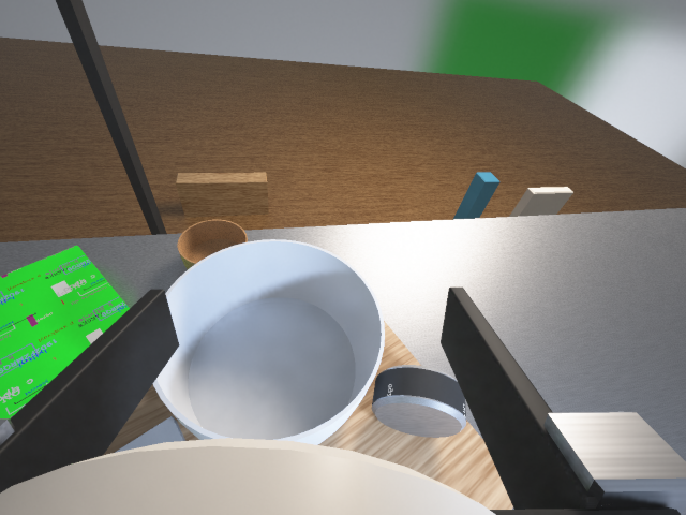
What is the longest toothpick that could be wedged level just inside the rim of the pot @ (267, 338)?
19.1 cm
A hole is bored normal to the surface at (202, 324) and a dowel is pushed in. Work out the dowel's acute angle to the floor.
9°
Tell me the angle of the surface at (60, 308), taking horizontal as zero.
0°
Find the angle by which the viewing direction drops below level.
46°
